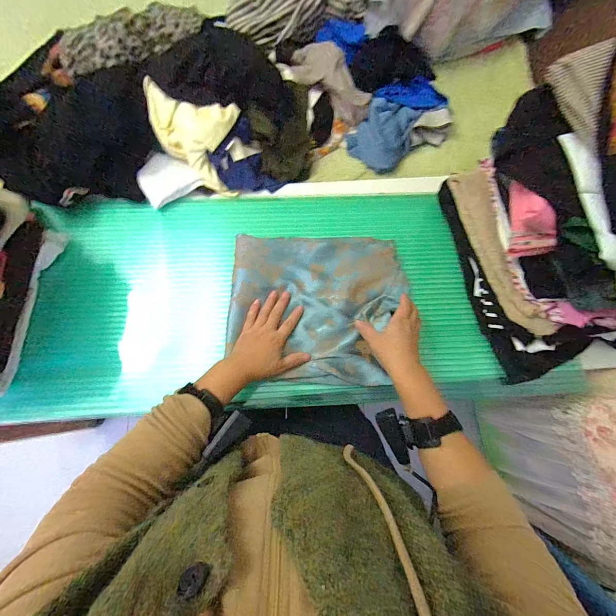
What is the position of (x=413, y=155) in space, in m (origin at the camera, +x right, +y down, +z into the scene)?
(0.246, -0.356, 0.681)

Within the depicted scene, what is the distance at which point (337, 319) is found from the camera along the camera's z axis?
0.505m

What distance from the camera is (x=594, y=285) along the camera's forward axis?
39.4cm

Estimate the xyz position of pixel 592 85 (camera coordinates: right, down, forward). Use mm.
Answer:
(329, -257, 337)

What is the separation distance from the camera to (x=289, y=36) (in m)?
0.660

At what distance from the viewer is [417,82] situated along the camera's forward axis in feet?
2.159

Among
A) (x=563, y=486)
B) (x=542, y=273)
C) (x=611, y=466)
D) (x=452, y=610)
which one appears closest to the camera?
(x=452, y=610)

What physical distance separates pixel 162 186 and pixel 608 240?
2.269 ft

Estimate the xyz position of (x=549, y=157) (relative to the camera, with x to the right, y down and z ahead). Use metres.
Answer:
(0.324, -0.201, 0.392)

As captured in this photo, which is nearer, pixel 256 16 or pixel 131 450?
pixel 131 450

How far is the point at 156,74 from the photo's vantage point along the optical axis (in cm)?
55.2

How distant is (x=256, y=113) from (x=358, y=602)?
0.699 meters

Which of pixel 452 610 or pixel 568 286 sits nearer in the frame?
pixel 452 610

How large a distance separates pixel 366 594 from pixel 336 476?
0.103 meters

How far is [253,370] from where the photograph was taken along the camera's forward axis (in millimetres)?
440

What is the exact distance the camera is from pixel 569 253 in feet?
1.355

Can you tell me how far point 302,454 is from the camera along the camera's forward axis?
1.028 feet

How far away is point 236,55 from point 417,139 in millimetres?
413

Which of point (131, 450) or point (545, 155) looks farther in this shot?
point (545, 155)

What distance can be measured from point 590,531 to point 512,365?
0.356m

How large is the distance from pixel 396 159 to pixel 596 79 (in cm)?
35.9

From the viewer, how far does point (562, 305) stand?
1.402ft

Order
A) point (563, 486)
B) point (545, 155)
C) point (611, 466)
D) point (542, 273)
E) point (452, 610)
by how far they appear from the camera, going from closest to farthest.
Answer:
point (452, 610) < point (545, 155) < point (542, 273) < point (611, 466) < point (563, 486)
